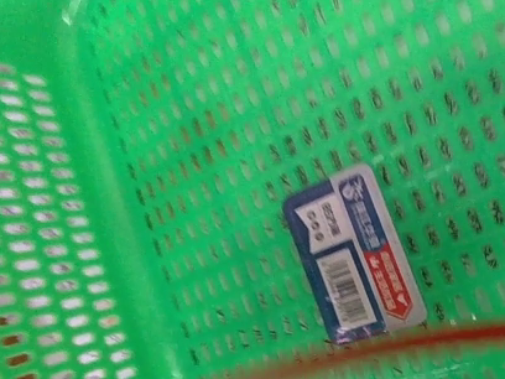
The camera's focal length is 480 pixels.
Going by the photo, to move the green basket at pixel (x=105, y=115) to where the small tag is, would you go right or left?
right
Looking from the small tag in the image, is the green basket at pixel (x=105, y=115) up or down?
up
Is the small tag wider than a width of 0.017 m?
yep
